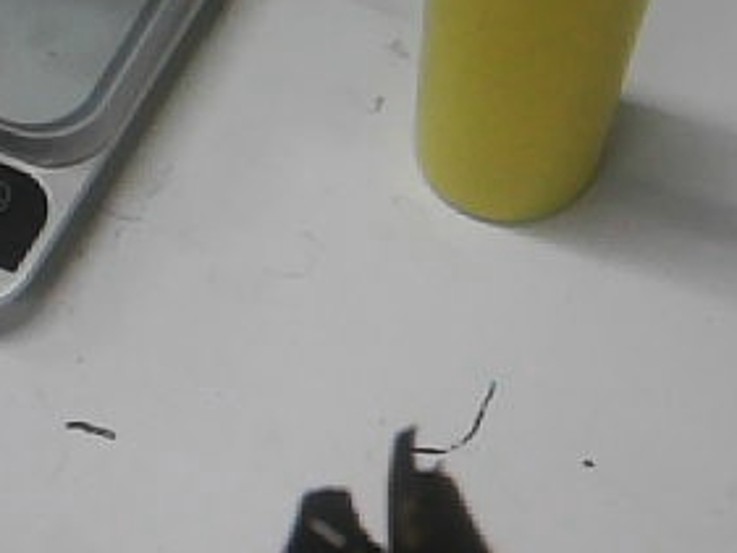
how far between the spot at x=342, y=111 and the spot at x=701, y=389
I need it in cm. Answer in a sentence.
The 3D distance between the spot at x=342, y=111 and the spot at x=701, y=389 comes to 15.0cm.

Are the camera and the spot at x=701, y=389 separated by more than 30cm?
Yep.

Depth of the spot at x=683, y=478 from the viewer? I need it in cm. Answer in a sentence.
The camera sees the spot at x=683, y=478 at a depth of 38.4cm.

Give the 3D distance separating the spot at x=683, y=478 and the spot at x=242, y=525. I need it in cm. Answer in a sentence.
Measured point to point, the spot at x=683, y=478 and the spot at x=242, y=525 are 13.0cm apart.

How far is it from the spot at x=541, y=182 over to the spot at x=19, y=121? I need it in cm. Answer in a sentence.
A straight line from the spot at x=541, y=182 to the spot at x=19, y=121 would be 16.2cm long.

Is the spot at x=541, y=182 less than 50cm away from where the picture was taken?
Yep.

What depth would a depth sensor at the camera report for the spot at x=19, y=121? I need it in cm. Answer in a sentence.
The spot at x=19, y=121 has a depth from the camera of 39.3cm.

